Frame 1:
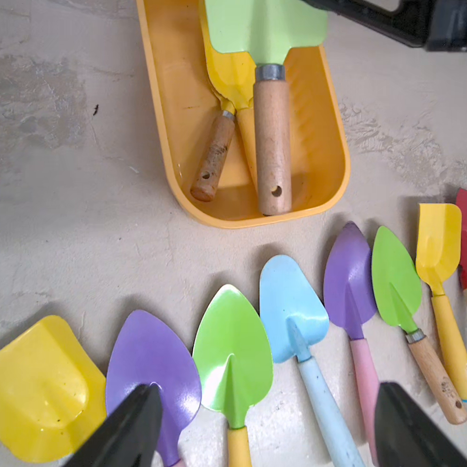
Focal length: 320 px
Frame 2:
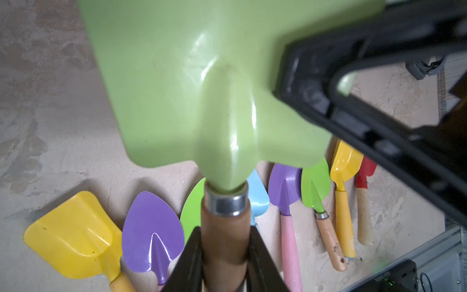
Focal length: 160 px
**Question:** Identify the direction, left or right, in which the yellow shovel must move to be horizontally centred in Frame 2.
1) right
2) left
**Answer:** 1) right

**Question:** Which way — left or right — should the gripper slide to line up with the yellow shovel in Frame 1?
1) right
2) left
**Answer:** 1) right

